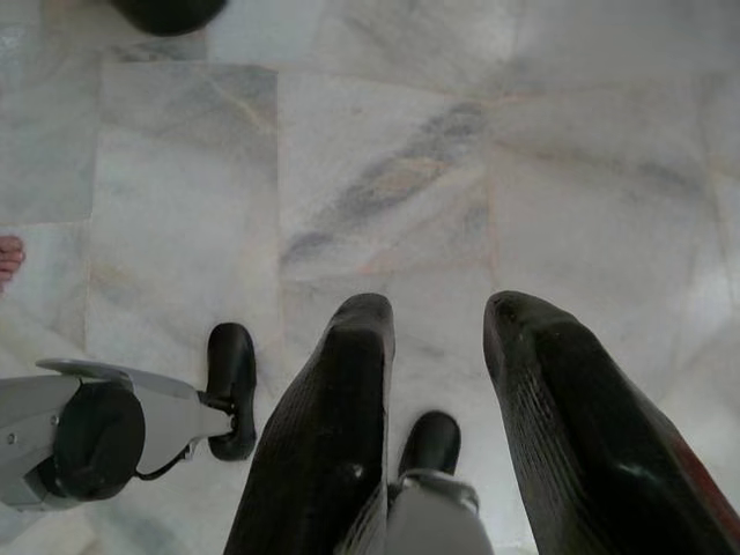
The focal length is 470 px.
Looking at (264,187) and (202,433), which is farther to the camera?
(264,187)

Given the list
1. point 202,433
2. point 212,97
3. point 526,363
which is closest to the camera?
point 526,363

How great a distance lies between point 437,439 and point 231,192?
1.567ft

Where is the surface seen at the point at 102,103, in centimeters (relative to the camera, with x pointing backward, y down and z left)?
(-82.2, -29.1, 46.2)

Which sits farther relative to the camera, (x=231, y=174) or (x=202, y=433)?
(x=231, y=174)

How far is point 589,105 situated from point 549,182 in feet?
0.423

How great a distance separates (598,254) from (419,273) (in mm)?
255

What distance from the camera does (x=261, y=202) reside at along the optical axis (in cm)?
73.0

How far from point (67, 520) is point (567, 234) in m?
0.861

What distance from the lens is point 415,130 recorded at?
71.3 centimetres

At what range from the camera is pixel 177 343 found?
2.380 ft

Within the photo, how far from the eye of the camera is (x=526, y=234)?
2.220 ft

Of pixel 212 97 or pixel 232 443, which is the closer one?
pixel 232 443

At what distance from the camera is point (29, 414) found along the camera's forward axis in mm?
295

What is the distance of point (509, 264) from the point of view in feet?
2.213

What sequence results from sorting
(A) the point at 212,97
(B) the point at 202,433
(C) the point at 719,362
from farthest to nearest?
1. (A) the point at 212,97
2. (C) the point at 719,362
3. (B) the point at 202,433

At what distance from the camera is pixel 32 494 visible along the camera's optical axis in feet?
1.004

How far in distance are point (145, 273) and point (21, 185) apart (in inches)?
12.00

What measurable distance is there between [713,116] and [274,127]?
0.645 m

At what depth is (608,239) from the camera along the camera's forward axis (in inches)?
26.21

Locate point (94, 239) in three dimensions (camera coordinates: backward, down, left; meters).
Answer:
(-0.776, -0.050, 0.450)

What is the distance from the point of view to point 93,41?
0.853m

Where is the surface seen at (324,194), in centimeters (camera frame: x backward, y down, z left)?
(-71.9, -11.5, 6.5)
